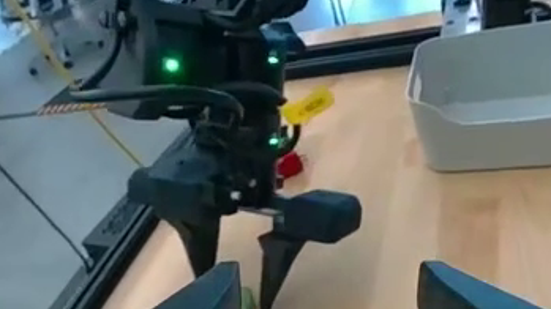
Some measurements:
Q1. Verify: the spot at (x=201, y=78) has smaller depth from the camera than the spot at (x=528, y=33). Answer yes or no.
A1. yes

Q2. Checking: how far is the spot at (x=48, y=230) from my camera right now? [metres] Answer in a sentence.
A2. Looking through the camera, the spot at (x=48, y=230) is about 2.359 m away.

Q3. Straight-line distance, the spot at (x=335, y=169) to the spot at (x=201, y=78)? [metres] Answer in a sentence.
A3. Measured in 3D, the distance from the spot at (x=335, y=169) to the spot at (x=201, y=78) is 0.250 m.

